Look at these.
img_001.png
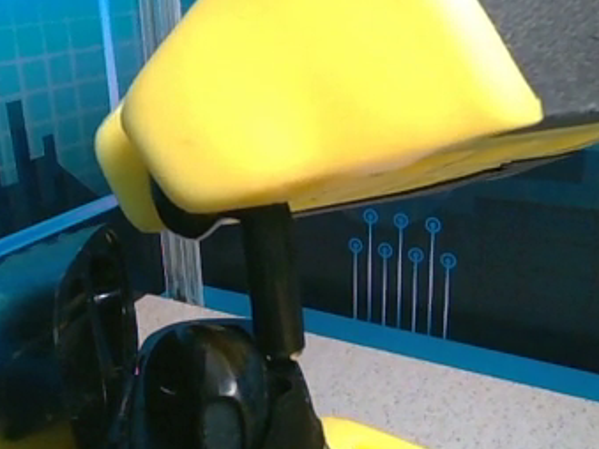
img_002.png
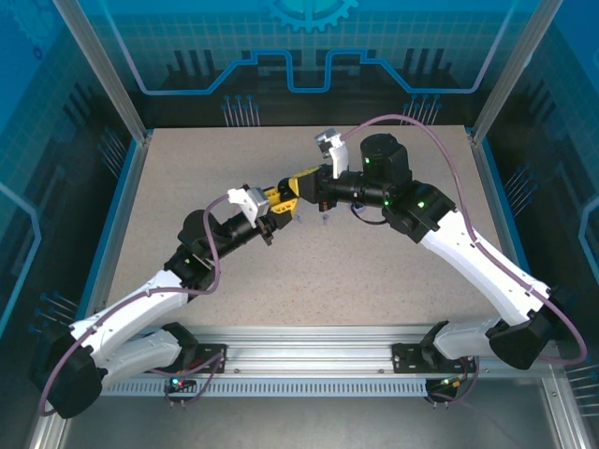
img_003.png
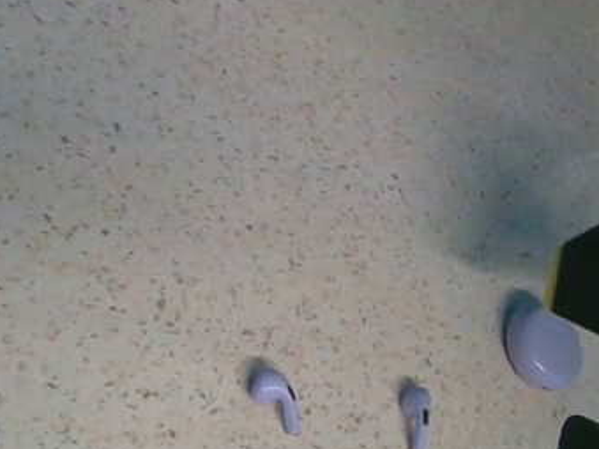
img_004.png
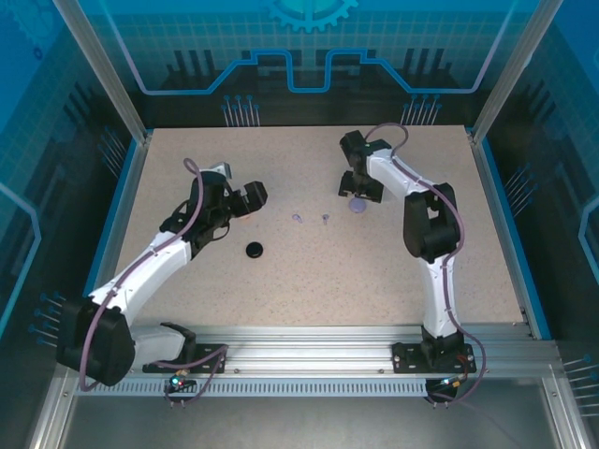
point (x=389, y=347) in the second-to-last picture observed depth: 36.3 centimeters.
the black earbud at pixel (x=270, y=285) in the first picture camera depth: 8.0 centimeters.
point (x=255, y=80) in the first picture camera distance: 6.9 centimeters.
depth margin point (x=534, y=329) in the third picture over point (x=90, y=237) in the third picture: 11.8 centimeters.
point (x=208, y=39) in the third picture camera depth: 36.0 centimeters.
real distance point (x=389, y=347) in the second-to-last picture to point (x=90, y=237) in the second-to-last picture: 16.5 centimeters.
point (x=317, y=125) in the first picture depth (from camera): 6.9 centimeters.
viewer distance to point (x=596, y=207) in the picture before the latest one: 51.9 centimeters.
